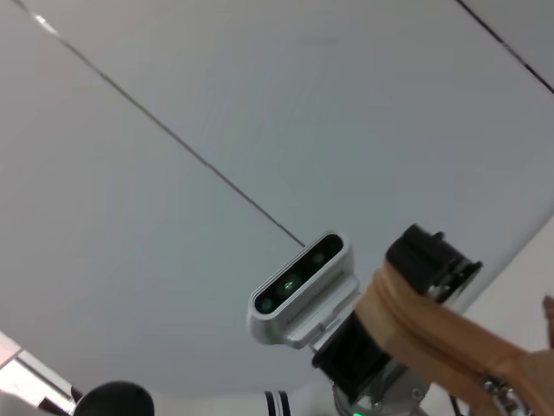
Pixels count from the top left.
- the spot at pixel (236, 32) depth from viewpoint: 31.3 inches
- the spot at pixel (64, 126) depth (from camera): 31.4 inches
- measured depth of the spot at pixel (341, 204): 32.4 inches
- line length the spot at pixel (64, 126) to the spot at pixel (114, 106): 3.0 inches
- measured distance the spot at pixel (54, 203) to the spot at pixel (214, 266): 9.8 inches
